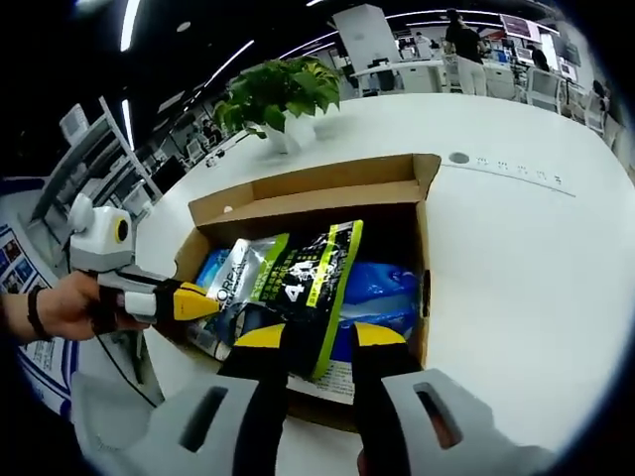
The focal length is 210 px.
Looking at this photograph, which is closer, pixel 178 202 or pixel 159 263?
pixel 159 263

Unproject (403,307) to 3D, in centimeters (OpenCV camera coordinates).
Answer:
(5.6, 4.8, 12.3)

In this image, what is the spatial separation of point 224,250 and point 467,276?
12.20 inches

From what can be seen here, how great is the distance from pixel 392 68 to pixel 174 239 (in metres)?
3.260

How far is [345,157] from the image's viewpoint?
434mm

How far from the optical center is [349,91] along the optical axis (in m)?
3.908

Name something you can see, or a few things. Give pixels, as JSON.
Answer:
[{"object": "white table", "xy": [516, 258]}]

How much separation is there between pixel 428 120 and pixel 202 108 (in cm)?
636.4

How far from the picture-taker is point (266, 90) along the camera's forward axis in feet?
1.357

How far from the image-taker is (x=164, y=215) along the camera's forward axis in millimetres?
797

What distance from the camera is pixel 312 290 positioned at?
14.1 centimetres

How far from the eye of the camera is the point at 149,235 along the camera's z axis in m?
0.719

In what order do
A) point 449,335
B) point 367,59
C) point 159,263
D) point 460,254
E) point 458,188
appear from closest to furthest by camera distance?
point 449,335 < point 460,254 < point 458,188 < point 159,263 < point 367,59

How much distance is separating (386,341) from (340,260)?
0.071m

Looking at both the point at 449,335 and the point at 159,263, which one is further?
the point at 159,263

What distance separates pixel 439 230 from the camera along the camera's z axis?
0.221 metres

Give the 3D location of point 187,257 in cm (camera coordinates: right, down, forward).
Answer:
(-18.4, 3.2, 25.0)

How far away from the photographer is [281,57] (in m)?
4.143
